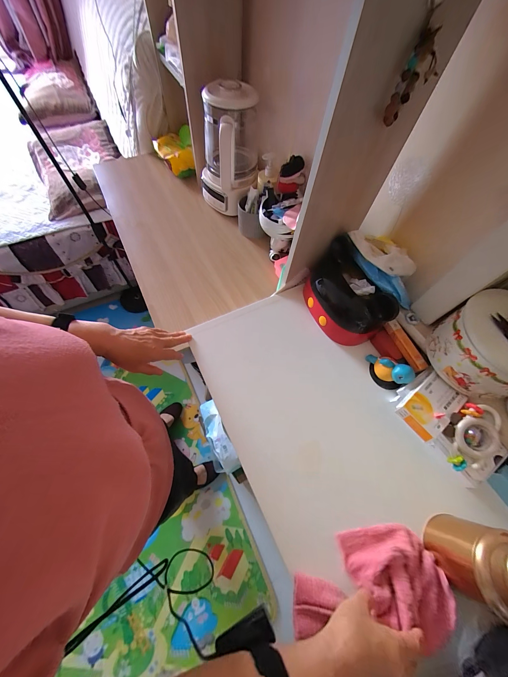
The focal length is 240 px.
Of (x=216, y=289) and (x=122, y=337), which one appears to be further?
(x=216, y=289)

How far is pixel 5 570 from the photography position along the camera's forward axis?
130 millimetres

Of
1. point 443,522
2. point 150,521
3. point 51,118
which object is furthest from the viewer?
point 51,118

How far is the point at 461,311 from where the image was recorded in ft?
1.36

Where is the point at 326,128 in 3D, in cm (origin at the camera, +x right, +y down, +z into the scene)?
(9.5, -27.7, 31.4)

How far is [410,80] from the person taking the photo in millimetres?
301

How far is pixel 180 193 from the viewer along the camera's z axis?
0.91 meters

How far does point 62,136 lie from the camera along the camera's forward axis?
1.27 meters

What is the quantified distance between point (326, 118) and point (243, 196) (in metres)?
0.51

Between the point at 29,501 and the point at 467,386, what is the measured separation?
0.59m

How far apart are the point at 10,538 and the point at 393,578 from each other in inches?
18.87

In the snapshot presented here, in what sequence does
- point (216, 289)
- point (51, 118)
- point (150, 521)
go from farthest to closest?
point (51, 118), point (216, 289), point (150, 521)

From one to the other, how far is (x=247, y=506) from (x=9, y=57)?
121.52 inches

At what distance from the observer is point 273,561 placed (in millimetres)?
974

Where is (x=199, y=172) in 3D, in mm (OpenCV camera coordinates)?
(-187, -572, 819)

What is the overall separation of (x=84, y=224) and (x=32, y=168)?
1.844ft

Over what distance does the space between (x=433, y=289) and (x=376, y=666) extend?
1.775 ft

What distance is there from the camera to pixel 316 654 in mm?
259

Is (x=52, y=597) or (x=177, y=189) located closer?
(x=52, y=597)

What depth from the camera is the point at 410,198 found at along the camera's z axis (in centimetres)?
44.2

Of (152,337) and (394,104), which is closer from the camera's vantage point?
(394,104)

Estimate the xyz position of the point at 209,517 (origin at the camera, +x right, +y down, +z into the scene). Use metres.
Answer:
(-0.200, 0.801, 1.065)

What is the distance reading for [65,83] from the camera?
1.47 m
